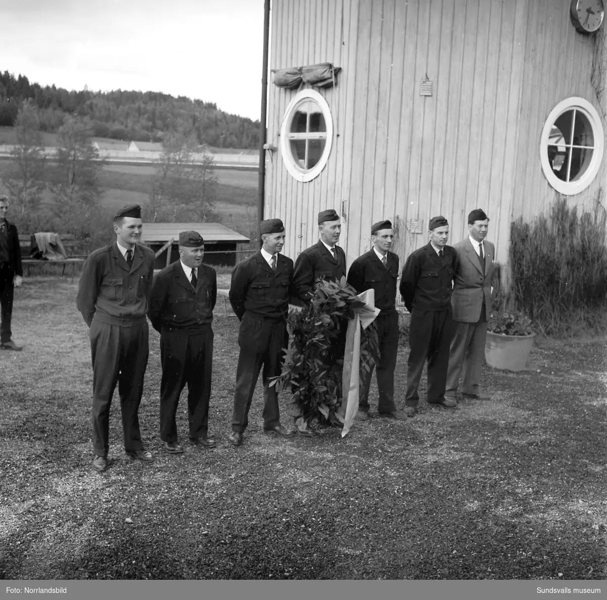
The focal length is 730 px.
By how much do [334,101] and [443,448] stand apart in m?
5.62

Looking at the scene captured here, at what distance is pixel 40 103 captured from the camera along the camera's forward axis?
78.5 ft

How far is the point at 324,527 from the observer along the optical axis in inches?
172

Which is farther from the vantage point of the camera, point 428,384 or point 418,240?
point 418,240

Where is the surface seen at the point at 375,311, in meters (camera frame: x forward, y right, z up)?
(6.00, 0.59, -0.10)

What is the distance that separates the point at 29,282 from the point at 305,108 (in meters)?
6.65

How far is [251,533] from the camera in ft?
14.0

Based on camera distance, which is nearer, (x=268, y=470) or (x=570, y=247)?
(x=268, y=470)

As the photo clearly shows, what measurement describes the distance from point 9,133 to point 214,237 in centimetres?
979

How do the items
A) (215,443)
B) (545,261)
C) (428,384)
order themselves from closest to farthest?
(215,443), (428,384), (545,261)

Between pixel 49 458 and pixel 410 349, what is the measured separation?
11.0ft

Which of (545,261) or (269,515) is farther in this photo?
(545,261)

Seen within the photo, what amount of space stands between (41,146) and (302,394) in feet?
60.0

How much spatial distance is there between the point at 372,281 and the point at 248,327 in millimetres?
1250

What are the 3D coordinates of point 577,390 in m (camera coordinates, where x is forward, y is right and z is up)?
(7.62, 2.86, -0.95)

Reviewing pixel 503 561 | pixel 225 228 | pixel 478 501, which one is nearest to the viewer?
pixel 503 561

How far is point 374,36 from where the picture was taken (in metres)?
9.43

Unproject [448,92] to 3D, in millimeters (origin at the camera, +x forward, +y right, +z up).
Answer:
(9414, 1872, 2676)

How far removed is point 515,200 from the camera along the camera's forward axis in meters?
9.45

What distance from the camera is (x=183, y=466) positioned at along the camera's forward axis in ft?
17.2

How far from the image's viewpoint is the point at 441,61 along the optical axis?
9367 millimetres

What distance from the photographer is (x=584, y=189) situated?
1019cm

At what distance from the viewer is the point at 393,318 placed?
21.5ft
